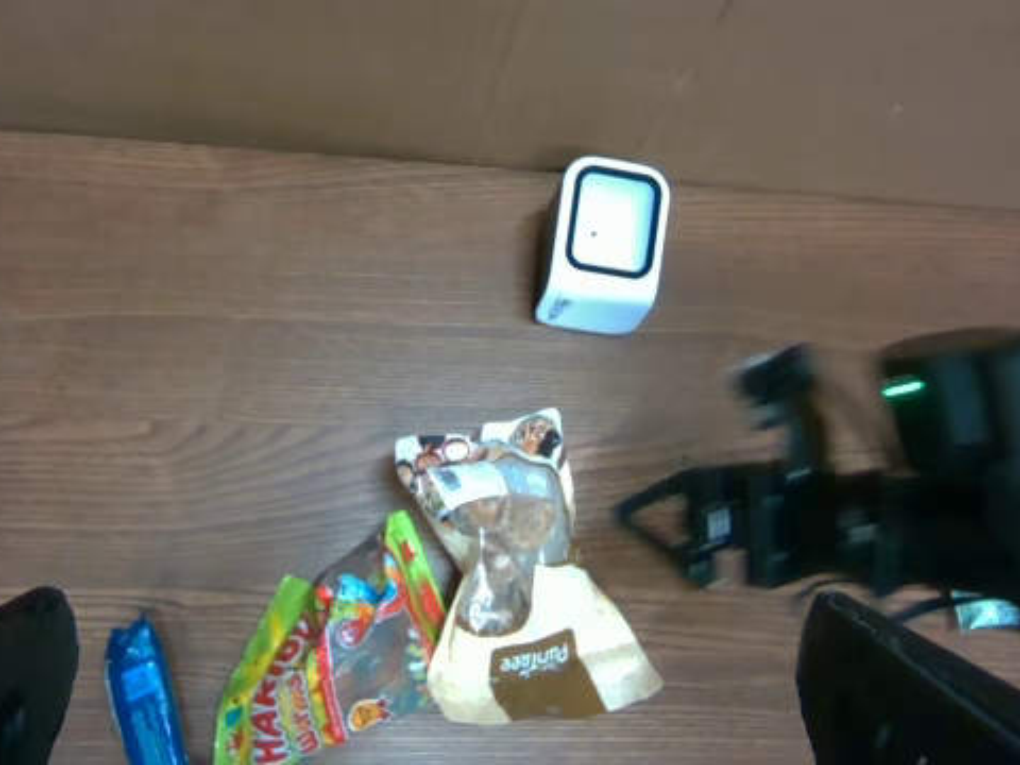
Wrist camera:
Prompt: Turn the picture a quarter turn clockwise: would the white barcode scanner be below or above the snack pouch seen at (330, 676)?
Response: below

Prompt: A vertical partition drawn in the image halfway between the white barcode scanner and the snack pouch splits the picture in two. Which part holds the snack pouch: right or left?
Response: left

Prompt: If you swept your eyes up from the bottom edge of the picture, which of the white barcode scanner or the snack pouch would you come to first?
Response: the snack pouch

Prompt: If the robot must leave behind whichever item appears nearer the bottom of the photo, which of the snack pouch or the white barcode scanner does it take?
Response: the white barcode scanner

